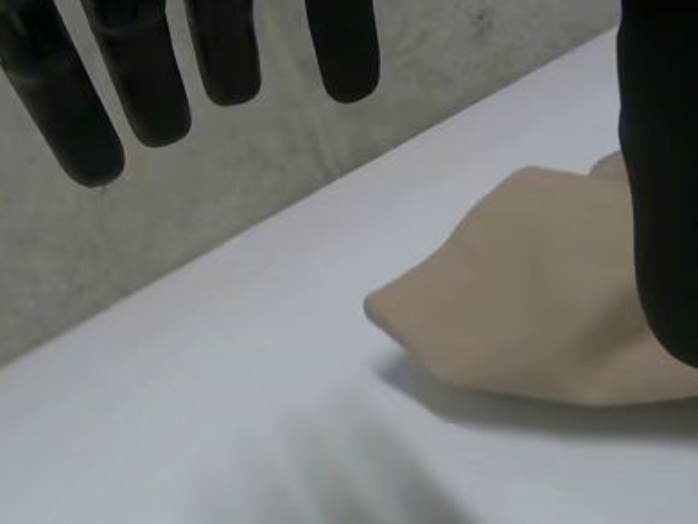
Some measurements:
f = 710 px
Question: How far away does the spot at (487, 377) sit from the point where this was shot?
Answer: 0.272 metres

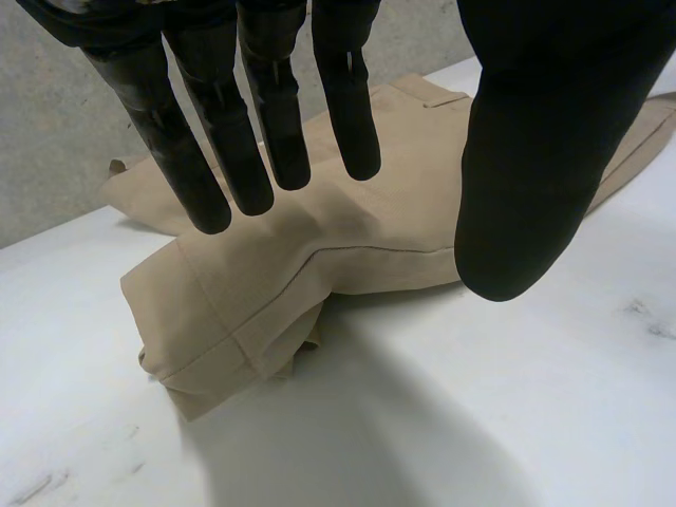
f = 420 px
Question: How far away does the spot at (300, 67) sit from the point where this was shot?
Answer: 0.726 metres

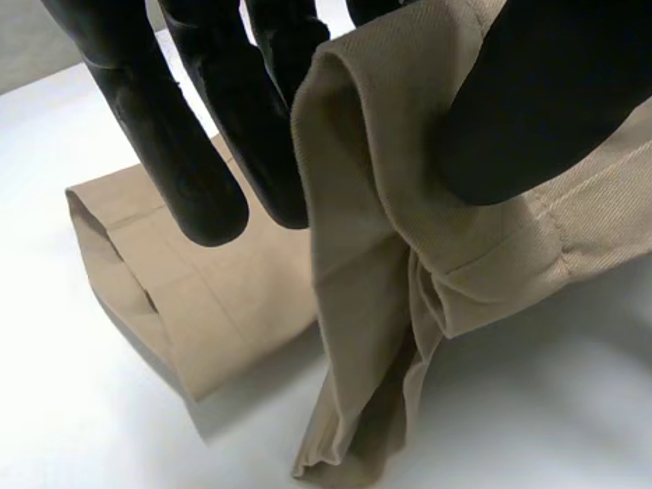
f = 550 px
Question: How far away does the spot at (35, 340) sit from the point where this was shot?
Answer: 0.351 metres

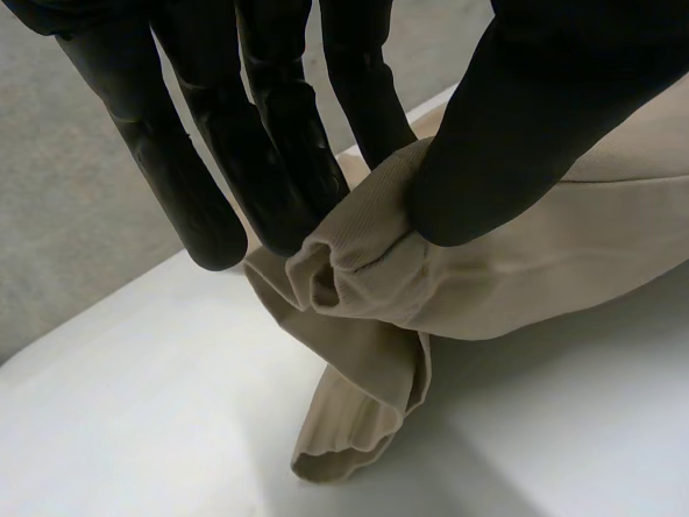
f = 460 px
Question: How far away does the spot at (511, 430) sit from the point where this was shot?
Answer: 0.209 metres

